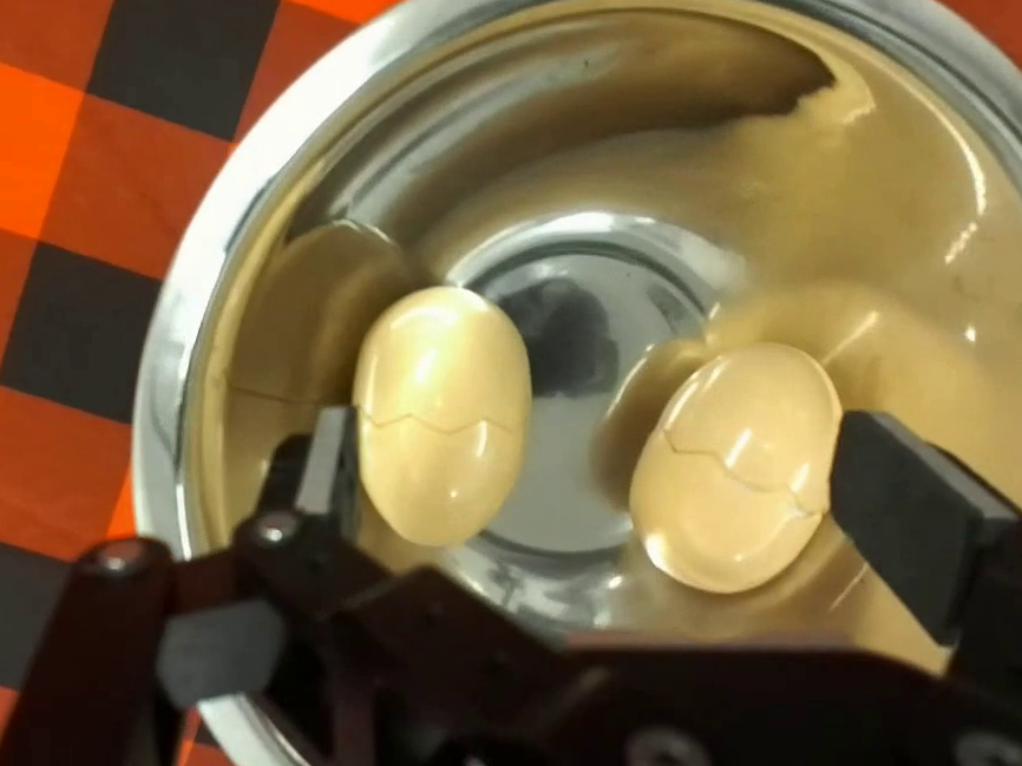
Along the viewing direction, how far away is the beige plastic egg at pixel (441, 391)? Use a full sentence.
The scene depth at the beige plastic egg at pixel (441, 391) is 201 mm.

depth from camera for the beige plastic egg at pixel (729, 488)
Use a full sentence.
The z-distance from the camera to the beige plastic egg at pixel (729, 488) is 206 mm.

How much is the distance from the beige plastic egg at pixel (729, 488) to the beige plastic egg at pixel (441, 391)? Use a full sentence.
The segment joining the beige plastic egg at pixel (729, 488) and the beige plastic egg at pixel (441, 391) has a length of 72 mm.

